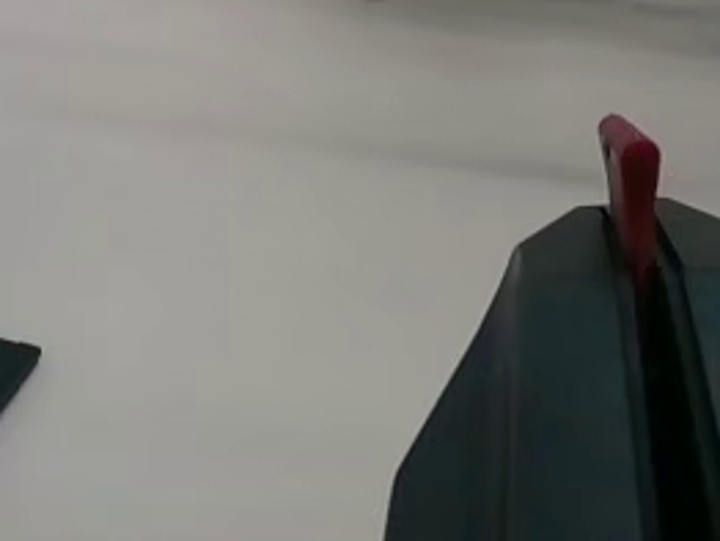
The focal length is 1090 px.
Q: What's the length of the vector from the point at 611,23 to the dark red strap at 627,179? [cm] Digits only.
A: 29.0
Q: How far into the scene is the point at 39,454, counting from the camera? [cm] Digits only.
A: 24.4
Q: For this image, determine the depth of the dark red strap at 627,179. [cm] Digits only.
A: 8.0
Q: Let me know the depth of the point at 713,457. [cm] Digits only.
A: 6.4
